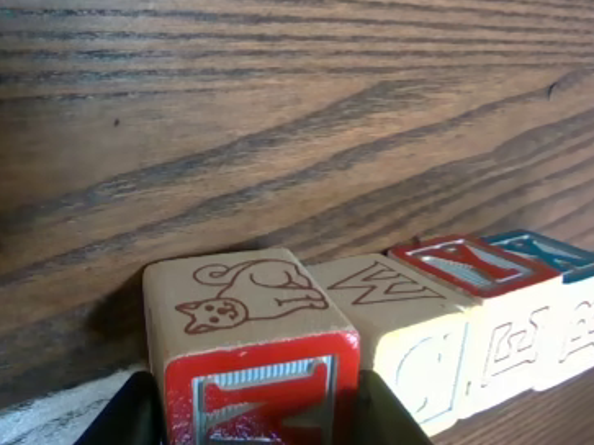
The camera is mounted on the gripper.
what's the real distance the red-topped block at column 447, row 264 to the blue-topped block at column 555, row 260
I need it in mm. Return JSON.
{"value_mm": 35}
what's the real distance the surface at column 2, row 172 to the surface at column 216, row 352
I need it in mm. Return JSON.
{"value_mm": 44}
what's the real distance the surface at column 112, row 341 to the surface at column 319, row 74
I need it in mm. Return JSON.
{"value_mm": 67}
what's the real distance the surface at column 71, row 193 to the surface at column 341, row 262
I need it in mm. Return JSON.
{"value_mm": 64}
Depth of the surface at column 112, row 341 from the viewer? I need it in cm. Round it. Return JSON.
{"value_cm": 10}
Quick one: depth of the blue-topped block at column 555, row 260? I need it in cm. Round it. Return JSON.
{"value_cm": 15}
